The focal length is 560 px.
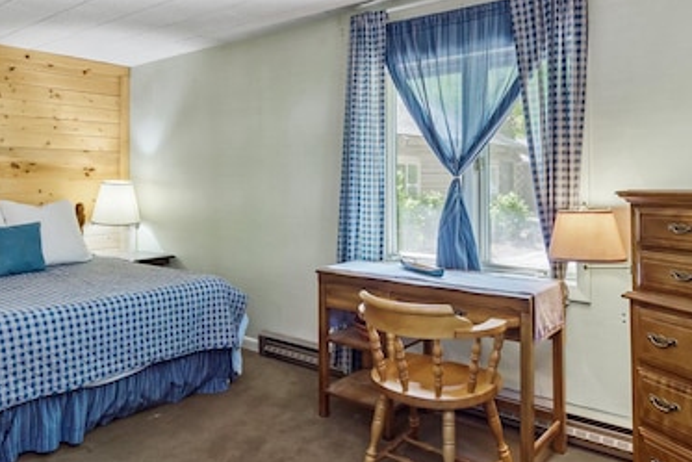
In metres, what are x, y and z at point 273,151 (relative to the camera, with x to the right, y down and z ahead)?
(-0.52, -0.57, 3.92)

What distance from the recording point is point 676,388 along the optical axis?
189cm

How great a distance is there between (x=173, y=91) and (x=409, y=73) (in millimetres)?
2282

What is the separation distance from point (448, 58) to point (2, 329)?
8.28 feet

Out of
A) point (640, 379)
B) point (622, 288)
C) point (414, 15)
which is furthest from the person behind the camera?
point (414, 15)

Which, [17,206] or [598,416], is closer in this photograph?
[598,416]

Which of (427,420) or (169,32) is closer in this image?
(427,420)

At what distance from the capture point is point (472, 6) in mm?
2918

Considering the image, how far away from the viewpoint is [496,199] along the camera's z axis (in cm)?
300

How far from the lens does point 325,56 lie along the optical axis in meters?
3.59

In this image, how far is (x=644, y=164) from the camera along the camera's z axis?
249cm

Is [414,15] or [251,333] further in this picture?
[251,333]

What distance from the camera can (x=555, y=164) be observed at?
8.57 ft

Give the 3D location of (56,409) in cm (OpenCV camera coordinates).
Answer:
(-135, 82, 255)

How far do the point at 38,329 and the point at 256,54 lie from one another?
2.41 metres

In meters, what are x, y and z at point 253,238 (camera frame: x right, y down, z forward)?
(-0.69, 0.05, 4.08)

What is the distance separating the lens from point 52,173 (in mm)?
4424

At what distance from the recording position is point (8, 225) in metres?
3.66

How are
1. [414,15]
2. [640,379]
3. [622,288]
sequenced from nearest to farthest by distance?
1. [640,379]
2. [622,288]
3. [414,15]

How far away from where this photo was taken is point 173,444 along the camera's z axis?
8.58 ft

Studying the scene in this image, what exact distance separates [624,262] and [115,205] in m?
3.72

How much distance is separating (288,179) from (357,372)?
1.43 meters

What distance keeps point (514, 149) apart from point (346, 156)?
0.98 m
